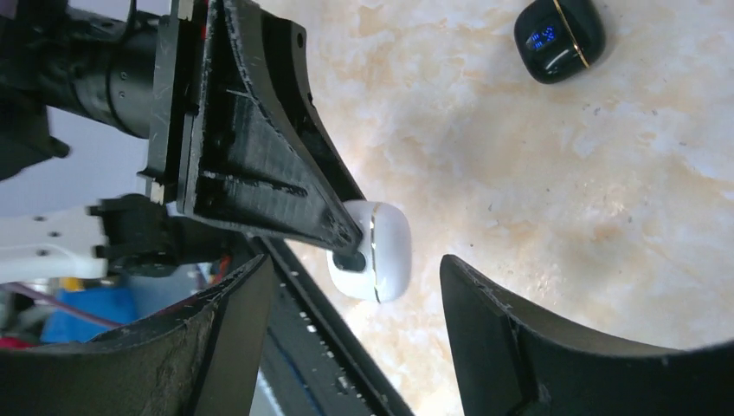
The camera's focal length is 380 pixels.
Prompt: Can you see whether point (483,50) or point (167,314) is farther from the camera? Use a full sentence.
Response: Checking point (483,50) against point (167,314), the farther from the camera turns out to be point (483,50).

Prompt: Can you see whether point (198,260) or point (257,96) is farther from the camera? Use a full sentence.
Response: Checking point (198,260) against point (257,96), the farther from the camera turns out to be point (198,260).

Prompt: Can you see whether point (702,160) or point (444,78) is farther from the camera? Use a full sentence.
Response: Checking point (702,160) against point (444,78), the farther from the camera turns out to be point (444,78).

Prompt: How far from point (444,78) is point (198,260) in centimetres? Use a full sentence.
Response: The segment joining point (198,260) and point (444,78) has a length of 36.5 centimetres.

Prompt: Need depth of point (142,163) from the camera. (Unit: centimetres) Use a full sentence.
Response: The z-distance from the camera to point (142,163) is 70.5 centimetres.

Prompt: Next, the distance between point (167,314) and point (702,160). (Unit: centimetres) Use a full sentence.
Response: In the real scene, point (167,314) and point (702,160) are separated by 25.1 centimetres, point to point.

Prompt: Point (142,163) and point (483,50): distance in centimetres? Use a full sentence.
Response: The direct distance between point (142,163) and point (483,50) works out to 67.2 centimetres.

